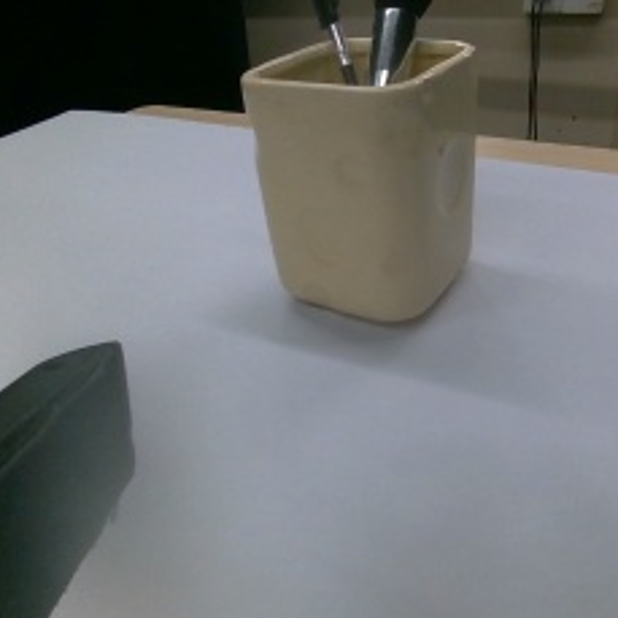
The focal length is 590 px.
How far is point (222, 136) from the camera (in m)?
0.521
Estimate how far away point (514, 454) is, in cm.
20.6
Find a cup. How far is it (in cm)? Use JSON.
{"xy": [368, 174], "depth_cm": 22.4}
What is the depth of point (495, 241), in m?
0.330
